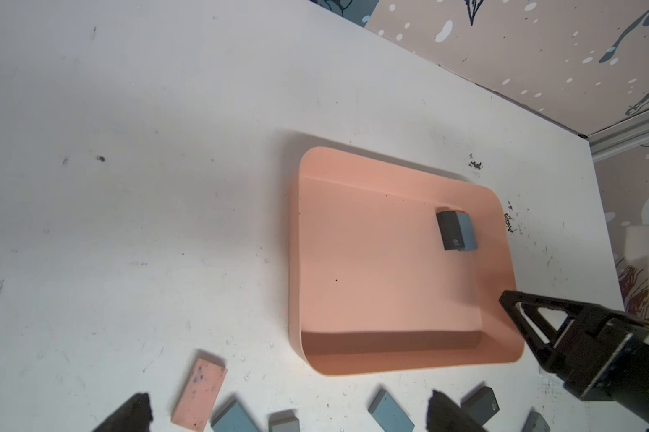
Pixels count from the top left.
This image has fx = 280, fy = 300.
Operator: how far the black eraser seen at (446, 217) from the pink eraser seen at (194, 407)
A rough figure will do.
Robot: distance from the black eraser seen at (446, 217) to the pink eraser seen at (194, 407) is roughly 13 inches
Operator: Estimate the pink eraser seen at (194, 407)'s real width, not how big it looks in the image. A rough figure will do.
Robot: A gripper closing on the pink eraser seen at (194, 407) needs an opening of about 1 inch.
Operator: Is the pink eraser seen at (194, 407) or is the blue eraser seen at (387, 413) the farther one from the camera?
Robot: Checking the pink eraser seen at (194, 407) against the blue eraser seen at (387, 413), the farther from the camera turns out to be the blue eraser.
